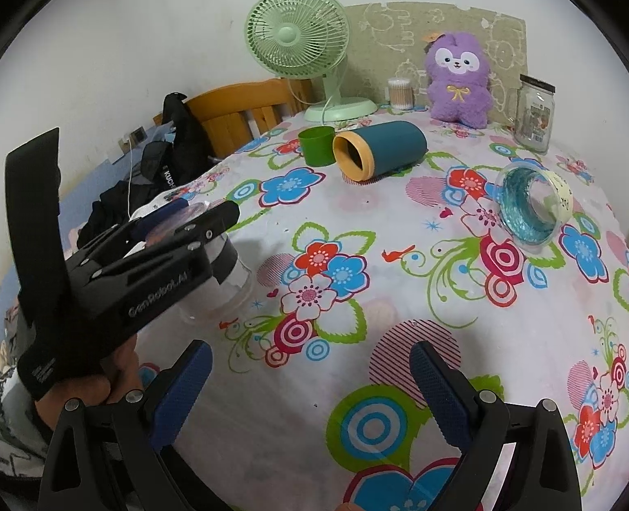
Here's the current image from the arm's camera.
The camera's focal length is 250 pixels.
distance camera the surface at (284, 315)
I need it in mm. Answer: It's 184 mm away.
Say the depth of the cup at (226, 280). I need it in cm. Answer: Close to 17.5 cm.
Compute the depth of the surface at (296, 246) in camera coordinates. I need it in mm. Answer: That's 232 mm.
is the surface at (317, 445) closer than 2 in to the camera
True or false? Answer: False.
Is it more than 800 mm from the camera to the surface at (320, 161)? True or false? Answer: False.
